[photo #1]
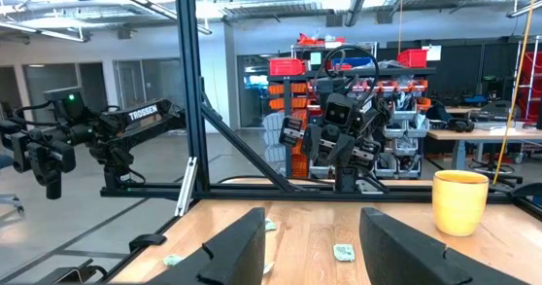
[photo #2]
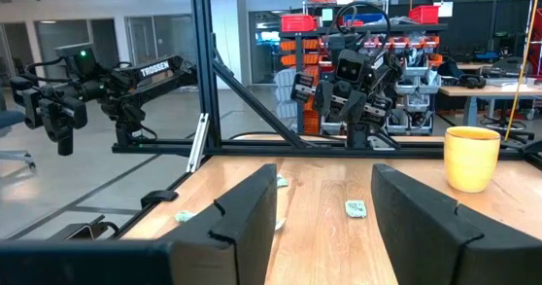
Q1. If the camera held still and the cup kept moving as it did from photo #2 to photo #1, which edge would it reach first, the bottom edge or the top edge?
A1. the bottom edge

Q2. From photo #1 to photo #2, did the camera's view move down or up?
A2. down

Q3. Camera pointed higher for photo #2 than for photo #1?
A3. no

